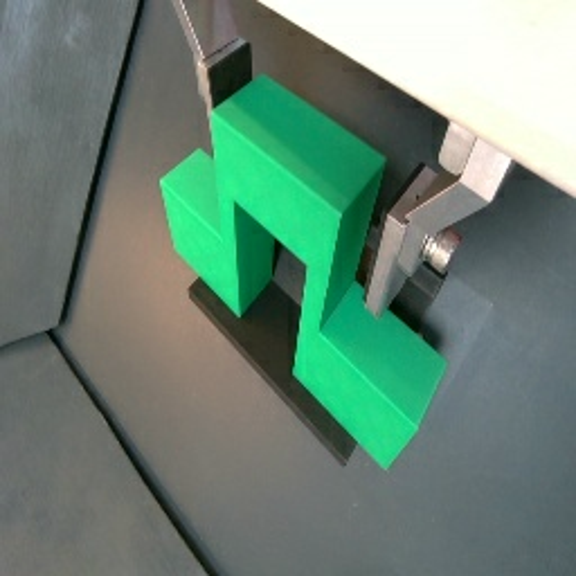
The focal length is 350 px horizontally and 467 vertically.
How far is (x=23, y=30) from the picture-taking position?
0.258m

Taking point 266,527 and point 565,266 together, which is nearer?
point 565,266

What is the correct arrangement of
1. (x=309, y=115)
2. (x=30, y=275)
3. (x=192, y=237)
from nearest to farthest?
(x=309, y=115), (x=192, y=237), (x=30, y=275)

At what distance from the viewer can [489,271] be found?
177 mm

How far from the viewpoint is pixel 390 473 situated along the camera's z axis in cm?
20.5

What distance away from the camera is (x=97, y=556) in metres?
0.271

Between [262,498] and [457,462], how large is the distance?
0.431ft

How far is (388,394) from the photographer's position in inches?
5.75

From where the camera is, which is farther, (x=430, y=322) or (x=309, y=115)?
(x=430, y=322)

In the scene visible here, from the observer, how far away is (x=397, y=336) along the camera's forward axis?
160 millimetres

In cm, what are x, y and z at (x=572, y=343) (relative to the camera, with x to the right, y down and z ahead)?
(13.6, 2.0, 16.3)

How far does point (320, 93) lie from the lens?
0.695 feet

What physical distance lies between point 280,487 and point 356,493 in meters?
0.054

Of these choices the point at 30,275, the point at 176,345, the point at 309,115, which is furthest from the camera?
the point at 30,275

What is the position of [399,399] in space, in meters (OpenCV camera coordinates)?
(0.049, 0.035, 0.145)

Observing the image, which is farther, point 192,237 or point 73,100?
point 73,100

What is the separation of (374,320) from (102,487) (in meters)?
0.259

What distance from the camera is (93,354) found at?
328mm

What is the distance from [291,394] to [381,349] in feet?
0.188

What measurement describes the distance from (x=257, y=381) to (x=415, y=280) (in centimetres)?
13.2

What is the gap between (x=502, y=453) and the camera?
17.8cm

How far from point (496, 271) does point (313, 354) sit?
9.7 cm

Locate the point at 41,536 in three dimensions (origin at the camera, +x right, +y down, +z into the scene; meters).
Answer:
(-0.191, 0.149, 0.277)
